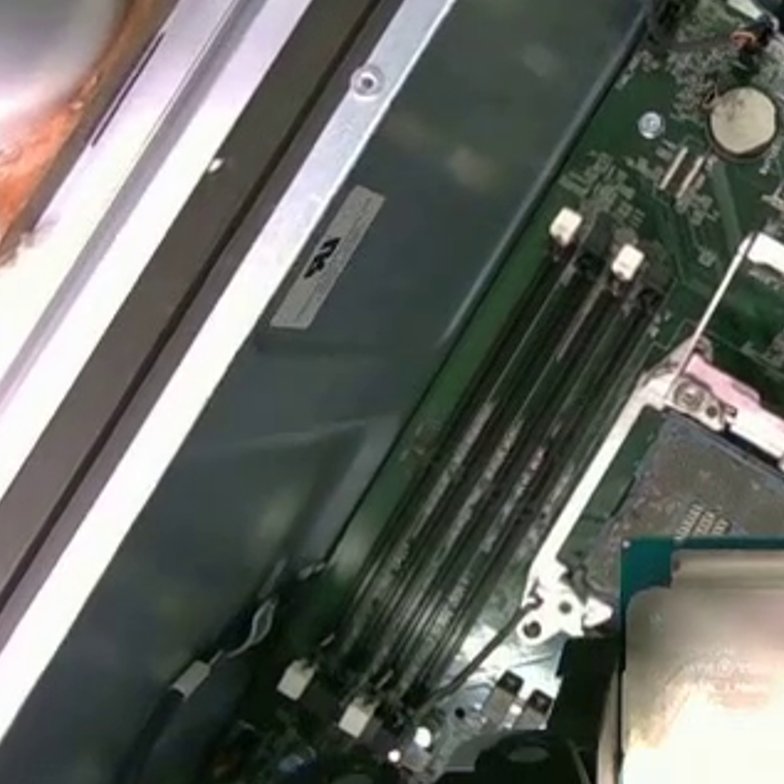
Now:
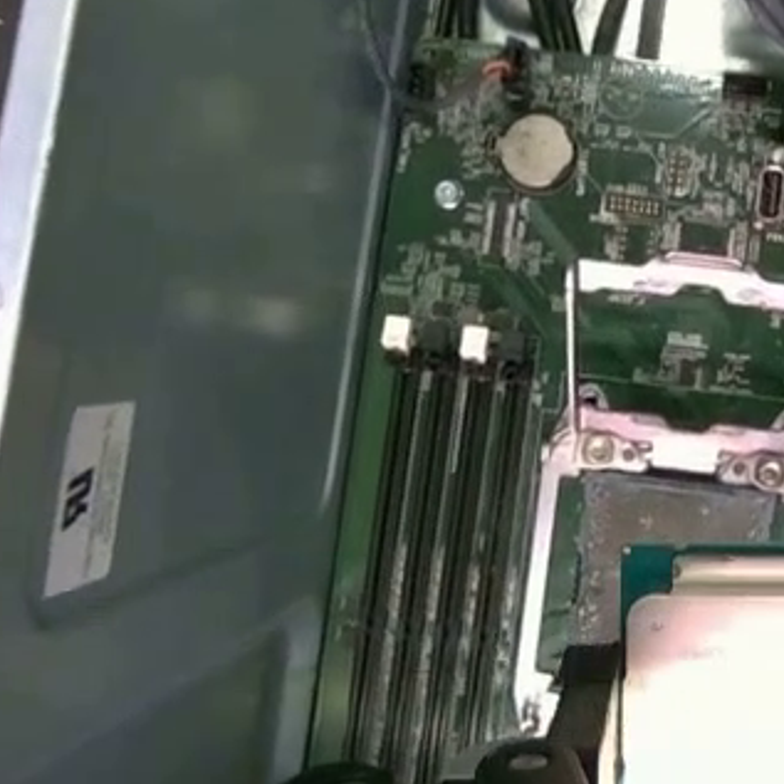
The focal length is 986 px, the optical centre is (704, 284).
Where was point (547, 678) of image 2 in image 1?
[561, 570]
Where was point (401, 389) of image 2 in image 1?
[544, 273]
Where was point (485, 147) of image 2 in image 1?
[701, 98]
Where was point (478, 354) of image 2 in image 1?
[625, 272]
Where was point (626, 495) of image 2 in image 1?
[696, 445]
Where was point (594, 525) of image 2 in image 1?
[657, 458]
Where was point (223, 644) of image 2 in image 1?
[334, 422]
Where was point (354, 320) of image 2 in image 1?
[530, 198]
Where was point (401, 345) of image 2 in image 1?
[565, 236]
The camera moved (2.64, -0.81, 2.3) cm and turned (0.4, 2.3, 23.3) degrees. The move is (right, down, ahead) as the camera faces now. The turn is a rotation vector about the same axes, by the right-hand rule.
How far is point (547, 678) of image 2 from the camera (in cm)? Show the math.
In image 1: (561, 570)
Lens distortion: small
Without the rotation = (561, 570) rotated by (-0.4, -2.3, -23.3) degrees = (648, 620)
Parallax in x = 648 - 547 = 101 px
Pixels from centre = 648 - 704 = -56 px
Depth = (focal length * move right - pixels from centre * move ahead) / parallax = (986 * 2.64 - (-56) * 2.3) / 101 = (2603.04 - (-128.8)) / 101 = 2731.84 / 101 = 27.0 cm
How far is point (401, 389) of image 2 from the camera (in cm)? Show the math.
In image 1: (544, 273)
Lens distortion: small
Without the rotation = (544, 273) rotated by (-0.4, -2.3, -23.3) degrees = (514, 352)
Parallax in x = 514 - 401 = 113 px
Pixels from centre = 514 - 704 = -190 px
Depth = (focal length * move right - pixels from centre * move ahead) / parallax = (986 * 2.64 - (-190) * 2.3) / 113 = (2603.04 - (-437)) / 113 = 3040.04 / 113 = 26.9 cm
